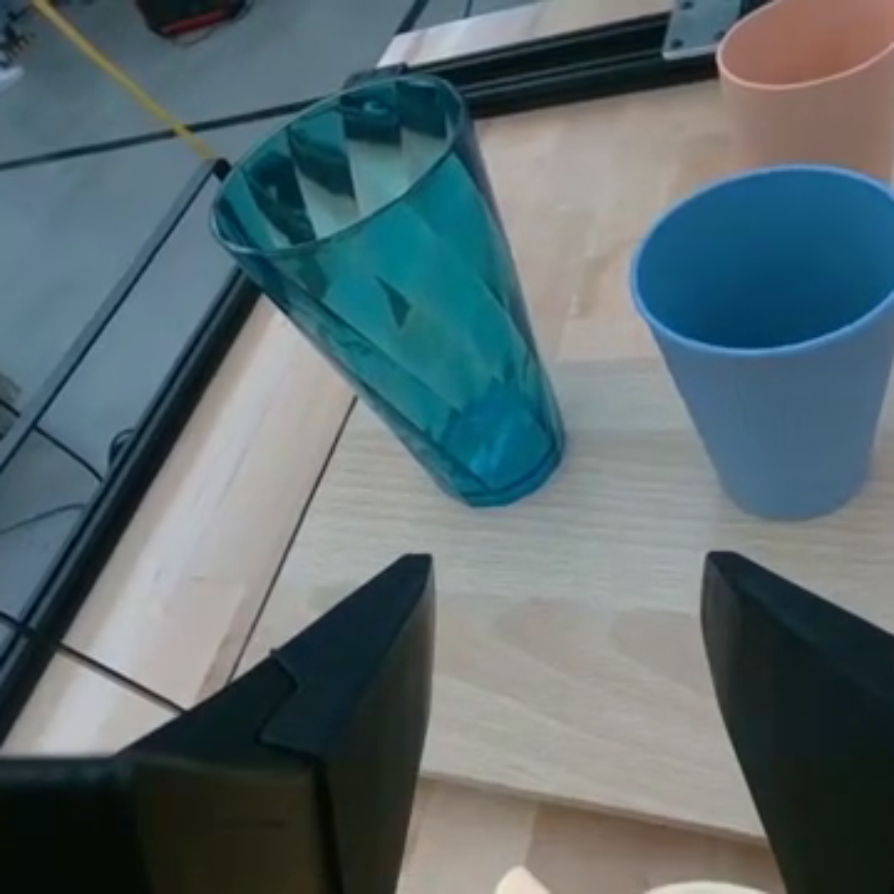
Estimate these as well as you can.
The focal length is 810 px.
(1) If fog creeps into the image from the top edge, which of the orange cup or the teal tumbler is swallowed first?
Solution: The orange cup.
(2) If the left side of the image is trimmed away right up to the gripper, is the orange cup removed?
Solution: No.
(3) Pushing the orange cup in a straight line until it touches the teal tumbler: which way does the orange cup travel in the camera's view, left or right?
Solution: Left.
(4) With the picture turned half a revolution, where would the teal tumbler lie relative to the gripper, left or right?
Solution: Right.
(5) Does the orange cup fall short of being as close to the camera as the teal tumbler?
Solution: Yes.
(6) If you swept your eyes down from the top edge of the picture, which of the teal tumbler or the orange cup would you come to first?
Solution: The orange cup.
